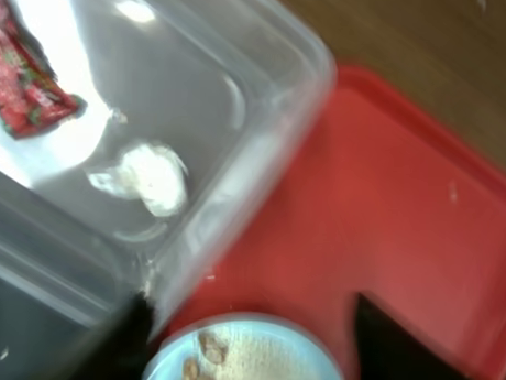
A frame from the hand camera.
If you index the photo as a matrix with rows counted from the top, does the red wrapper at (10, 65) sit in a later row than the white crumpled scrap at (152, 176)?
no
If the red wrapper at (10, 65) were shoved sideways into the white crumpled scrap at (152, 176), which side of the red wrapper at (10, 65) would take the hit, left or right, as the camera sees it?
right
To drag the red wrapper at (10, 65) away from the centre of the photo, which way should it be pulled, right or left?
left
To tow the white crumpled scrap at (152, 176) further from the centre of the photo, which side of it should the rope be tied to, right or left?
left
